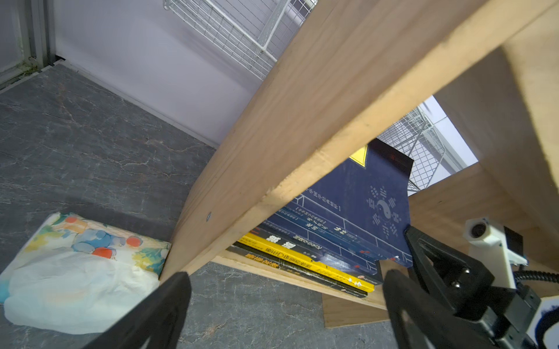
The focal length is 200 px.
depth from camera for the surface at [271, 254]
about 7.7in
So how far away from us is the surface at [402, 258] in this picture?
about 8.2in
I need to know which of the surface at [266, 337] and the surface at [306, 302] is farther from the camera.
the surface at [306, 302]
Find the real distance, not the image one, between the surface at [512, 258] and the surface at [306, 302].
about 14.7in
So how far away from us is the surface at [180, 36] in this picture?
about 15.1in
